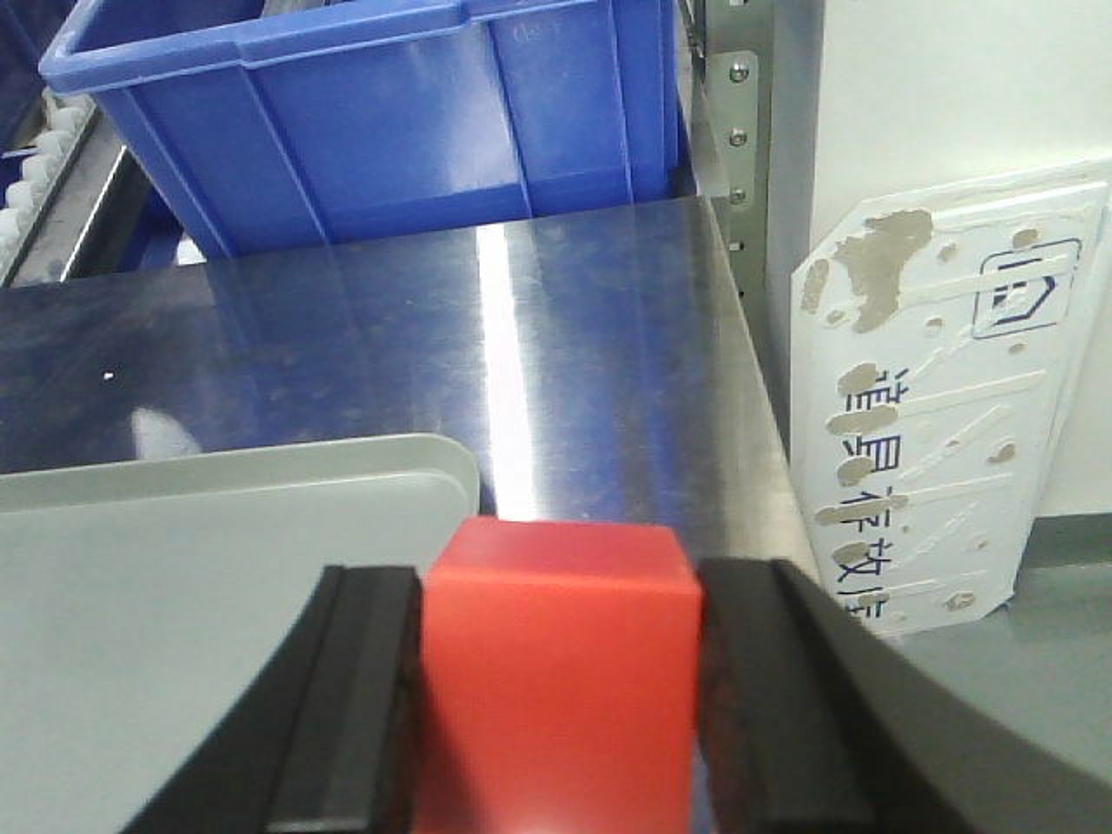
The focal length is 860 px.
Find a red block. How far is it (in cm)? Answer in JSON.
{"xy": [562, 626], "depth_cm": 10.1}
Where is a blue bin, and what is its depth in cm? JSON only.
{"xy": [353, 120], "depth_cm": 49.2}
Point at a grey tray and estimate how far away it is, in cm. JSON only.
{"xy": [157, 577], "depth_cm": 36.2}
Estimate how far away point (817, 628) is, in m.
0.092
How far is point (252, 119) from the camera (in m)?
0.486
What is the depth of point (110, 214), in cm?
67.2
